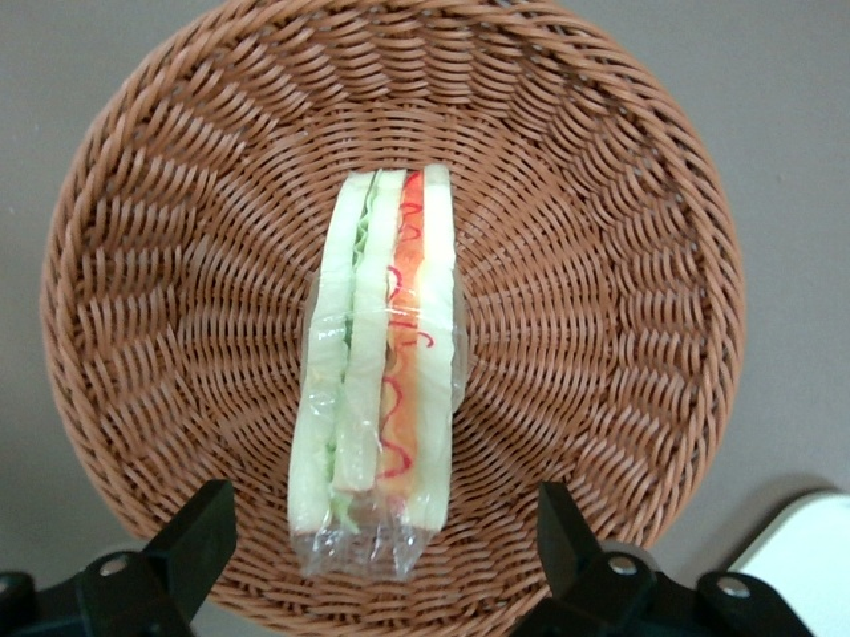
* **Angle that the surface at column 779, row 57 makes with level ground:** 0 degrees
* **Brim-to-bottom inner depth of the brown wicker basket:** 2 in
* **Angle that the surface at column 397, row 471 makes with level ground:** 28 degrees
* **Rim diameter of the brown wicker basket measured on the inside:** 11 in
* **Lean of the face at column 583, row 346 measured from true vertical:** 87 degrees
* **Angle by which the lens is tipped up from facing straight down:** 9 degrees
